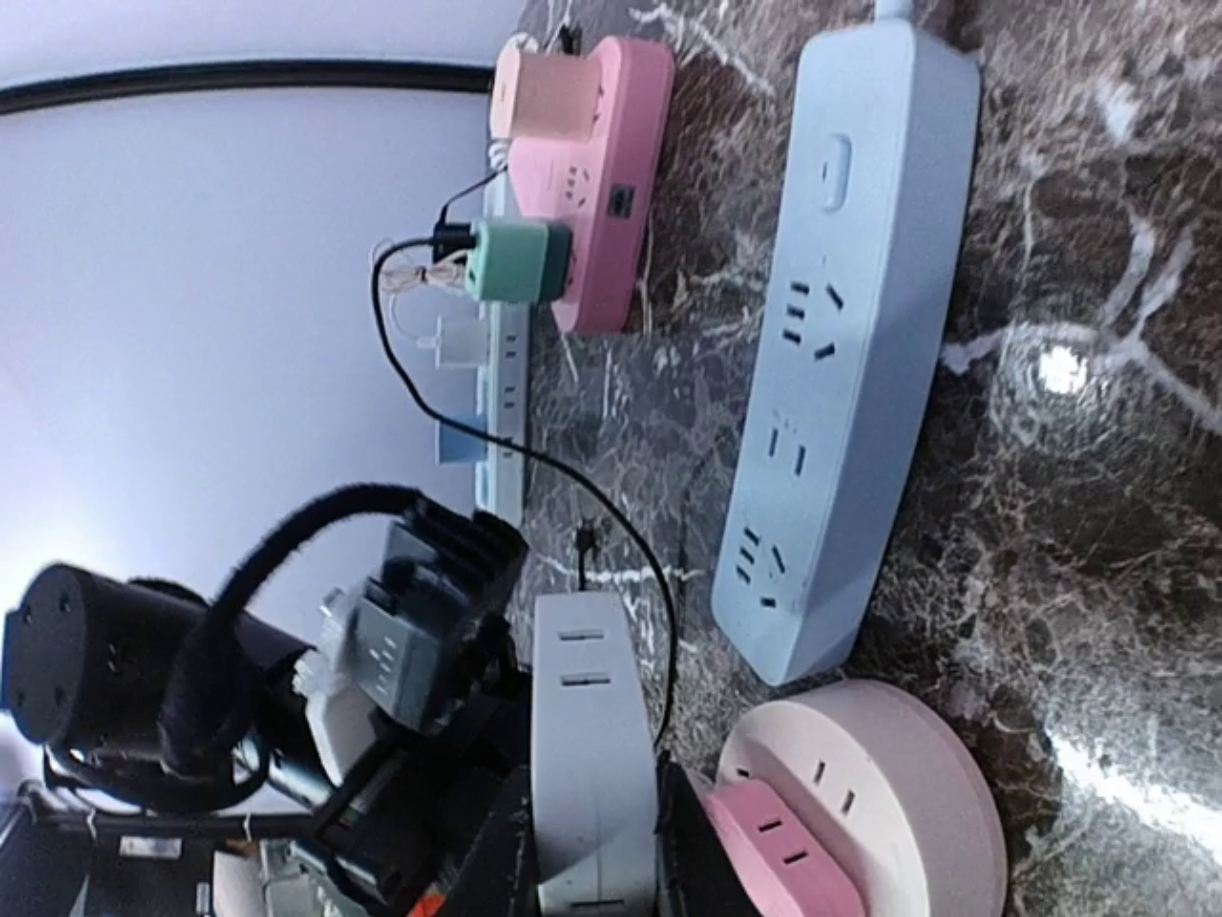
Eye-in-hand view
If depth keying removed only the more distant of the green charger and the socket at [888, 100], would the socket stay in the picture? Yes
Suppose the picture is shown in a mirror. Does the socket then appear on the right? No
Which way do you tap the green charger, left or right in this view, to open the gap between it and the socket? Left
